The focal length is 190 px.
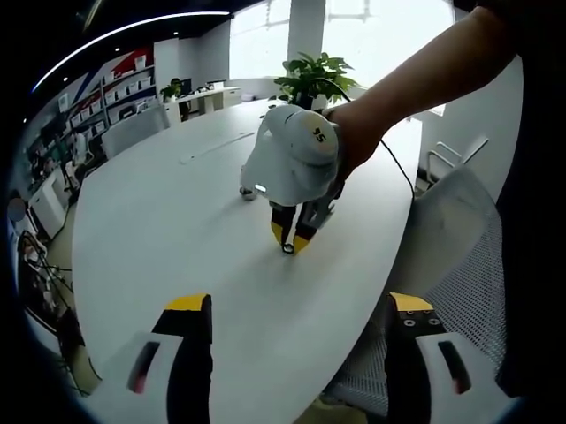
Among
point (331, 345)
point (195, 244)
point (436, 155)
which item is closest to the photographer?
point (331, 345)

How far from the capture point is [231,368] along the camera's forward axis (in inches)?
5.72

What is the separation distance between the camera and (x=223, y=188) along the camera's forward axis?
1.226ft

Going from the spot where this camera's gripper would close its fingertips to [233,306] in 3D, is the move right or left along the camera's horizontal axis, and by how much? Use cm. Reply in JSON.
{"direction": "left", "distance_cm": 7.8}

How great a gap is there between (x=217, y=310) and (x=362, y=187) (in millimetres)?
366

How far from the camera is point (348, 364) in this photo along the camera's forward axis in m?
0.15

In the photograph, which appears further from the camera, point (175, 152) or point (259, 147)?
point (175, 152)

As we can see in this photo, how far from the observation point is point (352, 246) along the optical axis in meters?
0.28

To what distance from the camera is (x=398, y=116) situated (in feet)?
0.52

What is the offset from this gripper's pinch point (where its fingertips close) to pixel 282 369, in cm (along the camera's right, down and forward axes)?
(-1.5, 10.6, 3.5)

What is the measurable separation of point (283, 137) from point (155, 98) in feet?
15.43

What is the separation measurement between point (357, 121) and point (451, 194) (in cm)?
27.6

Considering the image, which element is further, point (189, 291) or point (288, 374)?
point (189, 291)

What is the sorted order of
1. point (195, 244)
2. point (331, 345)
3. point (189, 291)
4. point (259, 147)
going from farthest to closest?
1. point (195, 244)
2. point (189, 291)
3. point (331, 345)
4. point (259, 147)

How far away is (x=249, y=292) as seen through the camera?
0.22 m

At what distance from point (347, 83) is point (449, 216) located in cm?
83.5

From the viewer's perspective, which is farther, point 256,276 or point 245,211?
point 245,211

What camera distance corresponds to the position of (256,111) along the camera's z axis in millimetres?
922

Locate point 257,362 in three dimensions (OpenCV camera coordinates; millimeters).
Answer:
(-39, 158, 155)

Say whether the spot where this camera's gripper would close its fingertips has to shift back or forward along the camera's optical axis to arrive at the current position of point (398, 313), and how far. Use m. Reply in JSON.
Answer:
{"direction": "back", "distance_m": 0.036}

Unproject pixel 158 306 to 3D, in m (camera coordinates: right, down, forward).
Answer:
(-0.183, 0.122, 0.184)

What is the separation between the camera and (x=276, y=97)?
826mm

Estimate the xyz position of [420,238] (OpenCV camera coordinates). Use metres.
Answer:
(0.233, 0.042, 0.286)

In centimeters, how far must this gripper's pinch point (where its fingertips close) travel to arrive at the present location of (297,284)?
11.8

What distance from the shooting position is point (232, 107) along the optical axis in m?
1.07

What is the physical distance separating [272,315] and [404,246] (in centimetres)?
25.1

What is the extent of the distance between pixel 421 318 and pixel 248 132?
0.73m
